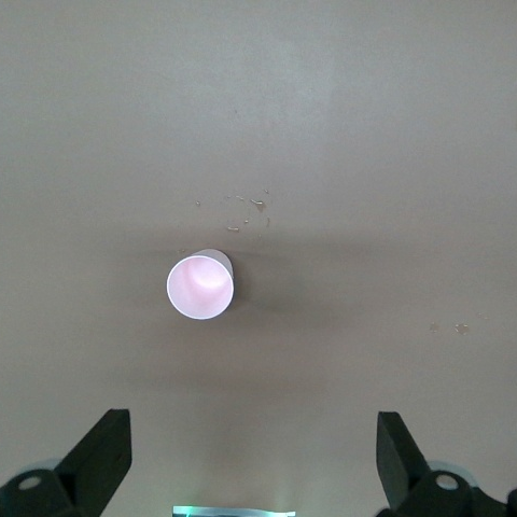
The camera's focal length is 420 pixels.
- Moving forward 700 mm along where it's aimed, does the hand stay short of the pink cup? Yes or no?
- no
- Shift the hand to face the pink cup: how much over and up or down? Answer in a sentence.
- Translate 99 mm left and 5 mm up.
